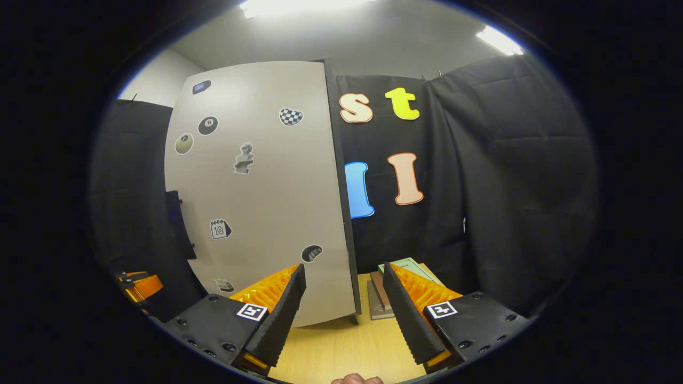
Which sits in front relative to the camera, point [467, 173] or point [401, 313]?
point [401, 313]

Which sits in front relative to the camera, point [284, 233] or point [441, 186]?
point [284, 233]

Which sits in front relative to the camera, point [444, 165] or point [282, 84]?
point [282, 84]

What distance is there between point [467, 173] and point [367, 220] (millimeters)?
approx. 621 mm

